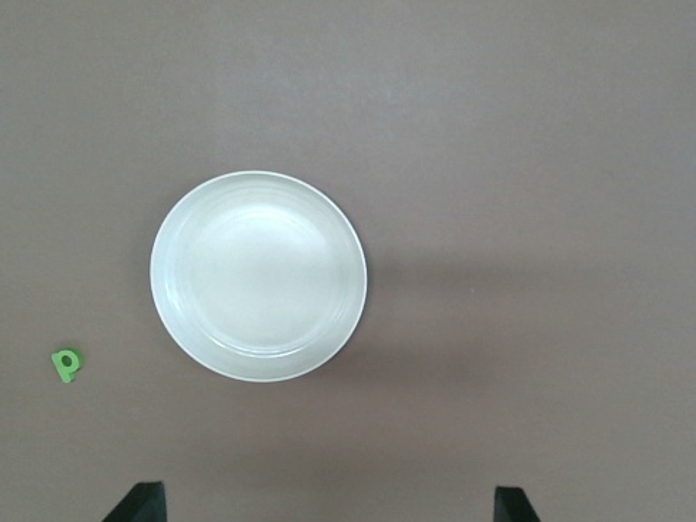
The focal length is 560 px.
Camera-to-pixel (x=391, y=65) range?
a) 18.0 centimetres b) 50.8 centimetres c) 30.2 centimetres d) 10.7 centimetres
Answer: b
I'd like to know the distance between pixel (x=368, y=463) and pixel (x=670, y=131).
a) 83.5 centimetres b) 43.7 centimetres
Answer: b
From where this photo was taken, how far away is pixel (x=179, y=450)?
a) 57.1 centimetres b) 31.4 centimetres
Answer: a
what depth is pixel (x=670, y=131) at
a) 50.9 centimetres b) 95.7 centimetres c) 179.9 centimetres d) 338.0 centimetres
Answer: a
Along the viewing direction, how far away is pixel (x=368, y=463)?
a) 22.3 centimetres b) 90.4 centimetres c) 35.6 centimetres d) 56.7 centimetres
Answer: d
